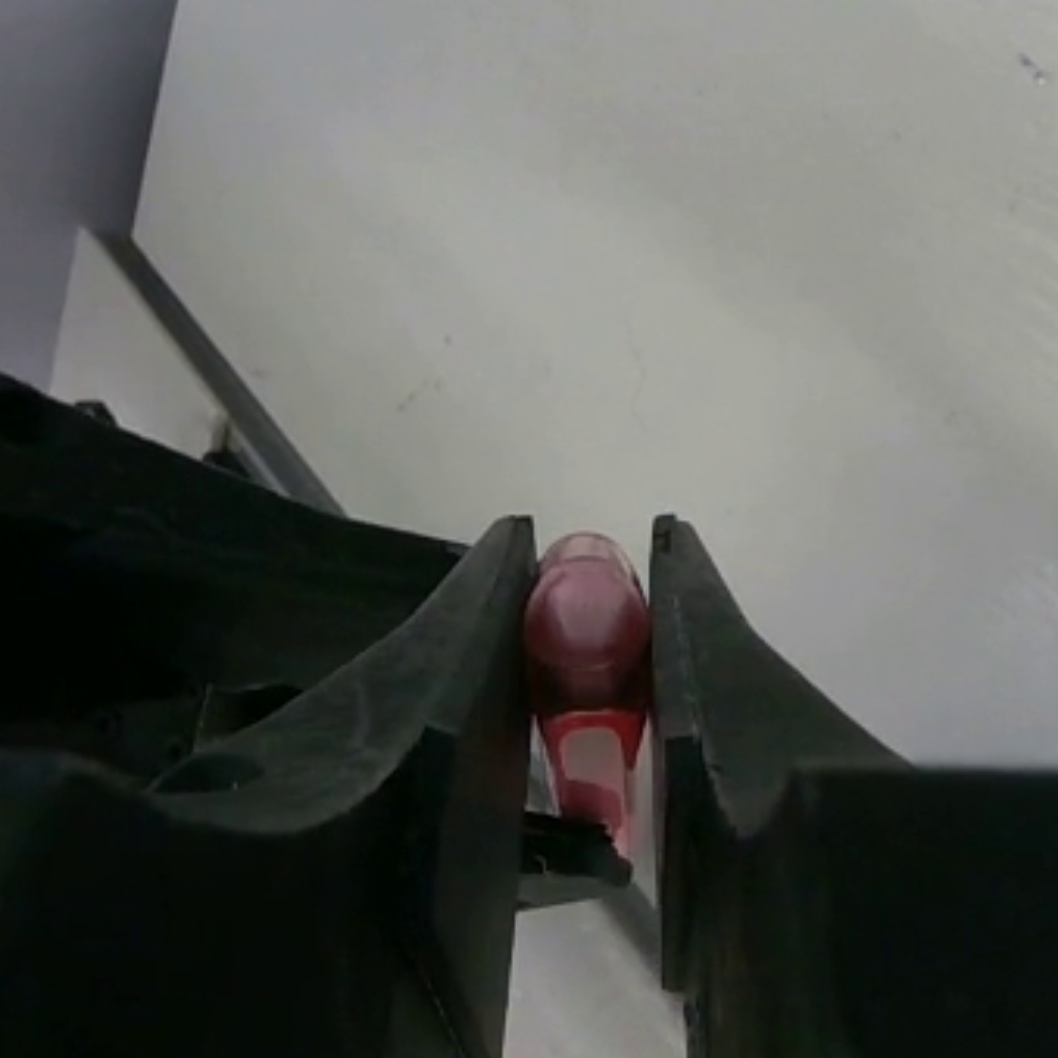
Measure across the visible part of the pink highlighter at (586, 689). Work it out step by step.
True span: about 3.0 cm
Opposite edges: (586, 535), (586, 816)
Span in pixels = 816 - 535 = 281 px
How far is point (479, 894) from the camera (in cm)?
9.1
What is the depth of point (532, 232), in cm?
37.0
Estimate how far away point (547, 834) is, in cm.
13.5
